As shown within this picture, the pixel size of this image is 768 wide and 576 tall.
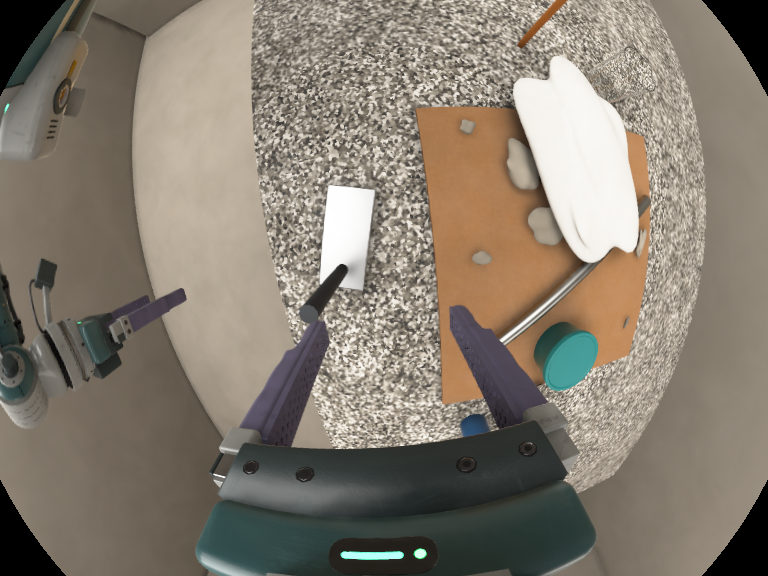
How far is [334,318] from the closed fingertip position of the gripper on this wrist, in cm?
20.8

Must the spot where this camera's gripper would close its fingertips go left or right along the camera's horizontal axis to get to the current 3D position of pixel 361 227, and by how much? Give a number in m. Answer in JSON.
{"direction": "left", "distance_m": 0.030}

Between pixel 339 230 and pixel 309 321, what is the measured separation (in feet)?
0.501

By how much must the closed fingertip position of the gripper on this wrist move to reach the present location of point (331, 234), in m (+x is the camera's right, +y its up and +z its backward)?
(-0.068, 0.091, -0.145)

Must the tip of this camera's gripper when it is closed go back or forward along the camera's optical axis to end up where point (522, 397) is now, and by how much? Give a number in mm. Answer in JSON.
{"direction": "back", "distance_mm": 93}

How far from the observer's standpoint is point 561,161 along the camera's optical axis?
23.3 cm

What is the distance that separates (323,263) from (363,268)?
2.05 inches

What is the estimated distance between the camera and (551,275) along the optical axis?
32.0 cm

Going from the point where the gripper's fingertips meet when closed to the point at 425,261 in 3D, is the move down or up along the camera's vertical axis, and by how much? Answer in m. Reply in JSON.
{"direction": "up", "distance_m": 0.059}

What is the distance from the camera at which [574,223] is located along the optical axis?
0.839 ft

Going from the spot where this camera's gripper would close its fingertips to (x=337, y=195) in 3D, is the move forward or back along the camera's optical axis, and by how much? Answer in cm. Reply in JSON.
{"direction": "forward", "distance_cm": 13.0}

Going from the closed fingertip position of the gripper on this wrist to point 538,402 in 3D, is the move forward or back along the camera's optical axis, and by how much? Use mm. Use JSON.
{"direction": "back", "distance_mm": 97}

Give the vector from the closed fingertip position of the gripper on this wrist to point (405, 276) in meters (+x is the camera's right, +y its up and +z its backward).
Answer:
(0.026, 0.039, -0.172)

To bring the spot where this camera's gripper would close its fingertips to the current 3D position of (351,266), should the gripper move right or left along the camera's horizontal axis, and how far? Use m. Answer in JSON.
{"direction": "left", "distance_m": 0.044}

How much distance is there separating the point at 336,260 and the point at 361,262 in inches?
1.26

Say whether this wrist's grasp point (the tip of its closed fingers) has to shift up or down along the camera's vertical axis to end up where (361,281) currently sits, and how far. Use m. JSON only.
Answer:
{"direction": "up", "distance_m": 0.033}

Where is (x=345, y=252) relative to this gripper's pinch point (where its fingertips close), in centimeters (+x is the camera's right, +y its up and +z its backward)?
(-5.1, 6.9, -15.2)

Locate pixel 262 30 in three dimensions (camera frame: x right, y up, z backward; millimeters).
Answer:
(-188, 398, -223)

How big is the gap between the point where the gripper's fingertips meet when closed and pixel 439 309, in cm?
18.9

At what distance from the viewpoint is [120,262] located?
3.170 feet
